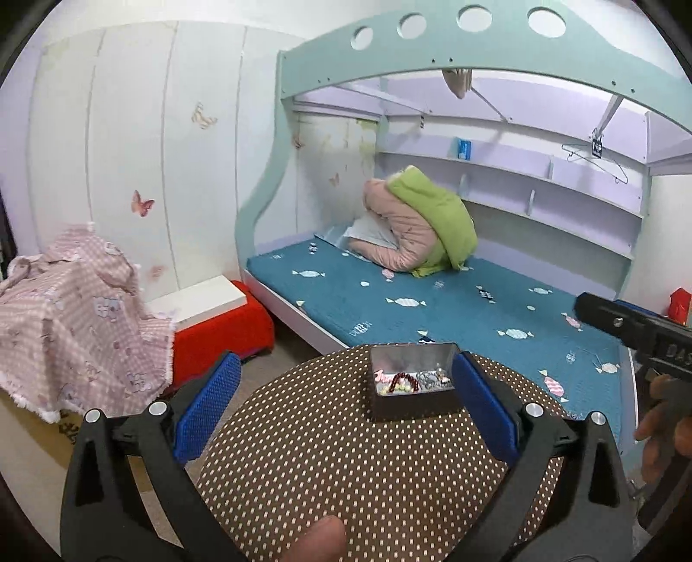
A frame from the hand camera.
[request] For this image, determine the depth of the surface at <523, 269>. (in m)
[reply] 1.410 m
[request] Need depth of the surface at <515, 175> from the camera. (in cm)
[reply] 125.1 cm
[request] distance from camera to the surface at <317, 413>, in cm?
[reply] 34.5 cm
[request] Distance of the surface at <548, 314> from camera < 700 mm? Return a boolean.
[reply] false
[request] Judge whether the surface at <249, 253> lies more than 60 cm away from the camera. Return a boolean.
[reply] true
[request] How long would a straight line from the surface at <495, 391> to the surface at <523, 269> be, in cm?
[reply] 171.4 cm
